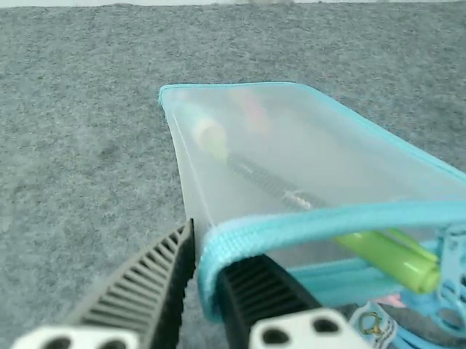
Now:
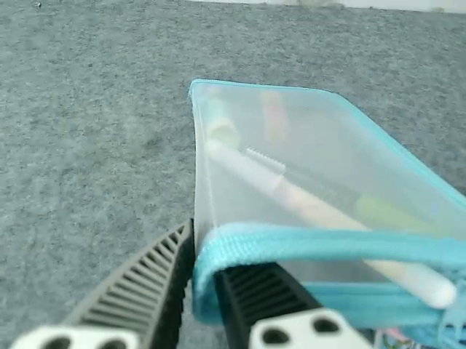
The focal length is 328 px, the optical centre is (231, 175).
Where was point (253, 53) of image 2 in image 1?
[206, 54]
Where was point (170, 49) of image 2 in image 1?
[122, 56]
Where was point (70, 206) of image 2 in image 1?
[24, 224]
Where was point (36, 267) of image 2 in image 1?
out of view
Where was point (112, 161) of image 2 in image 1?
[67, 174]
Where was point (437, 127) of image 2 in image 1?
[387, 114]
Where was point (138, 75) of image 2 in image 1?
[90, 84]
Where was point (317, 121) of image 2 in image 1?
[272, 117]
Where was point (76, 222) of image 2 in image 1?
[31, 240]
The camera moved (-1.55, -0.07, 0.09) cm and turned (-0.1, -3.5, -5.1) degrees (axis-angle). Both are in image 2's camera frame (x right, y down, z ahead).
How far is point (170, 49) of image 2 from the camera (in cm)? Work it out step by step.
In image 1: (122, 56)
Lens distortion: small
Without the rotation = (122, 56) rotated by (0.1, 3.5, 5.1) degrees = (155, 49)
Disparity in x = 155 - 170 = -15 px
Pixels from centre = 155 - 231 = -76 px
Depth = (focal length × move right - pixels from centre × move ahead) / disparity = (328 × (-1.55) - (-76) × 0.09) / (-15) = (-508.4 - (-6.84)) / (-15) = -501.56 / (-15) = 33.4 cm
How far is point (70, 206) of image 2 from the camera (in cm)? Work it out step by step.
In image 1: (24, 224)
Lens distortion: small
Without the rotation = (24, 224) rotated by (0.1, 3.5, 5.1) degrees = (48, 205)
Disparity in x = 48 - 70 = -22 px
Pixels from centre = 48 - 231 = -183 px
Depth = (focal length × move right - pixels from centre × move ahead) / disparity = (328 × (-1.55) - (-183) × 0.09) / (-22) = (-508.4 - (-16.47)) / (-22) = -491.93 / (-22) = 22.4 cm
